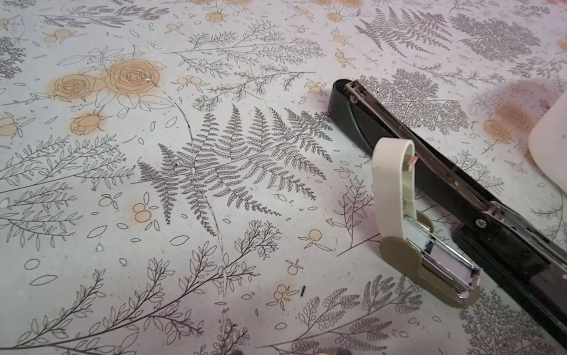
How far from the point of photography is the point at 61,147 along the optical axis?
20.5cm

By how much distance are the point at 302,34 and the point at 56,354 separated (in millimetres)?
320

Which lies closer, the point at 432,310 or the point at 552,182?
the point at 432,310

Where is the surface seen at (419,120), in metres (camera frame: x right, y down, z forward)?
(0.127, -0.049, 0.283)

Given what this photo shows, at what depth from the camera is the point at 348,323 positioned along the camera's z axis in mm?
167

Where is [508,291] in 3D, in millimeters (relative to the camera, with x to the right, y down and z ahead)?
(148, 70, 191)

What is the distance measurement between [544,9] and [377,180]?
58.9cm

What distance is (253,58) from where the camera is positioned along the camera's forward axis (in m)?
0.295

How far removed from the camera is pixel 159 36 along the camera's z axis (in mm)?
291

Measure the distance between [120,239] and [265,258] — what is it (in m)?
0.084

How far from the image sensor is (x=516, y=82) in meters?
0.353

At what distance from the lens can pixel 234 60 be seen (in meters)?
0.289

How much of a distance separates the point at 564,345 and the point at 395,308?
10.8 centimetres

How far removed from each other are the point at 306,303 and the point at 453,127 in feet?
0.714

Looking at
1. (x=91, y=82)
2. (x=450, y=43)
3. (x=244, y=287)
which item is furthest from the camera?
(x=450, y=43)

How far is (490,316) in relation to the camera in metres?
0.182

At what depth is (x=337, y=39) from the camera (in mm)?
341

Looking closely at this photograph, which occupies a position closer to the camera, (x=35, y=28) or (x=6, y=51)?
(x=6, y=51)

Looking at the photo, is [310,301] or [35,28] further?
[35,28]

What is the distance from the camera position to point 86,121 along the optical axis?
0.221 meters

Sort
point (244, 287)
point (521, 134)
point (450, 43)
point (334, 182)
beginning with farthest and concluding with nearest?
1. point (450, 43)
2. point (521, 134)
3. point (334, 182)
4. point (244, 287)

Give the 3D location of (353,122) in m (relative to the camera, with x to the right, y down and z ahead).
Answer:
(0.056, -0.040, 0.241)

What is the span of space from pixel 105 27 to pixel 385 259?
302 millimetres
